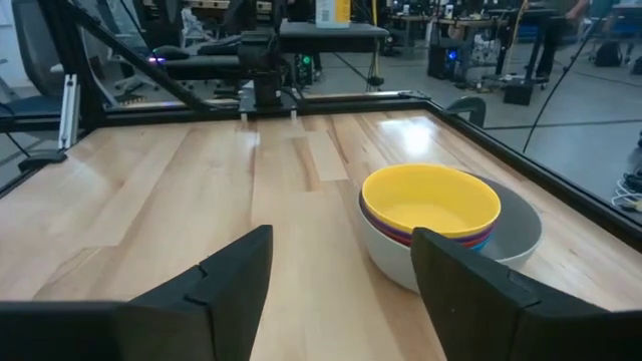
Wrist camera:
Question: I'd like the distance from the camera to the yellow bowl at (x=429, y=201). A rough figure will do. Don't use digits.
Answer: Thirty-three centimetres.

Question: Is it the grey bowl at (x=507, y=241) or the point at (x=218, y=79) that's farther from the camera?
Answer: The point at (x=218, y=79).

Question: Camera distance of the point at (x=188, y=206)? A rough figure will do. Don't use digits.
Answer: Forty-one centimetres.

Question: More than 30 centimetres between the camera and the point at (x=234, y=19)? Return a boolean.
Answer: True

Question: Find the distance between the point at (x=276, y=105) and the camera. A rough figure will do. Don't use digits.
Answer: Seventy-two centimetres.

Question: what's the gap in depth from the point at (x=260, y=196) to the point at (x=83, y=67)
A rough figure will do. Don't use digits.
Answer: Twenty centimetres.

